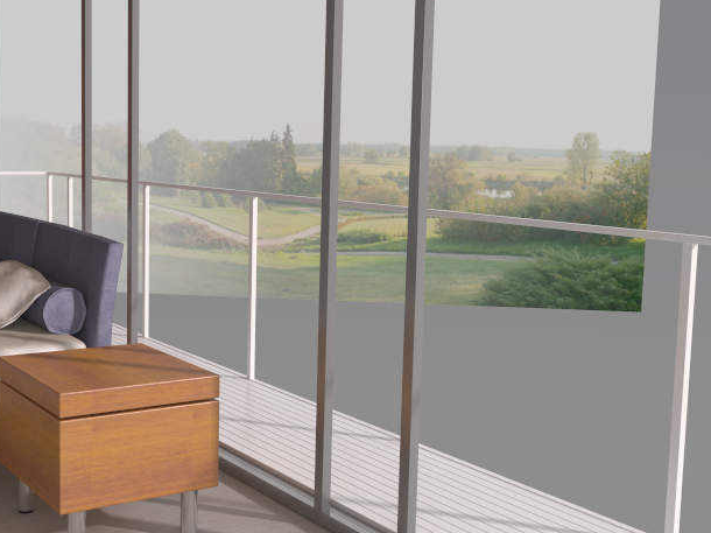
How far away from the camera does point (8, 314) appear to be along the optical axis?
4.04 m

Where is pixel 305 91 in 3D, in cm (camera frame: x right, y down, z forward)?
(-116, -406, 2396)

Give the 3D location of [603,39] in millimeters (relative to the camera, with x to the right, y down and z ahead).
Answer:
(5517, -5081, 23472)

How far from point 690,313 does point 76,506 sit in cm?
202

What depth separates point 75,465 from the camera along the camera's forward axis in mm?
3179

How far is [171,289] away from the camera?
24.7 m

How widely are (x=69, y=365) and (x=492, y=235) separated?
2104 cm

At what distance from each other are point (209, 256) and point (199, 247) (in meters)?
0.30

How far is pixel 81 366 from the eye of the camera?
3502 millimetres

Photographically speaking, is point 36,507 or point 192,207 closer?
point 36,507

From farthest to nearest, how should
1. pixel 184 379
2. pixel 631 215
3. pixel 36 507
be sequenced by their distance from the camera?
pixel 631 215, pixel 36 507, pixel 184 379

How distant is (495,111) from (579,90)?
1907mm

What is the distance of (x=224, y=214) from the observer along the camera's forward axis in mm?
24395

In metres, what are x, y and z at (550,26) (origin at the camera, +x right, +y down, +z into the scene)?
(4.37, -5.39, 23.50)

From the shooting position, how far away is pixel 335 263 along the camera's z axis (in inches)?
140

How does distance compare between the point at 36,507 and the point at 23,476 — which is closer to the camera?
the point at 23,476

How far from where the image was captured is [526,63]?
23.6 m

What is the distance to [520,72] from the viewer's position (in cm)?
2366

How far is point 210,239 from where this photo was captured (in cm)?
2448

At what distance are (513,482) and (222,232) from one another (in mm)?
20880

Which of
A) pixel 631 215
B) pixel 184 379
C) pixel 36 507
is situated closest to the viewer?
pixel 184 379

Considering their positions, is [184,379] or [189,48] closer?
[184,379]

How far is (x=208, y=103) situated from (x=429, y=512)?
70.1 feet
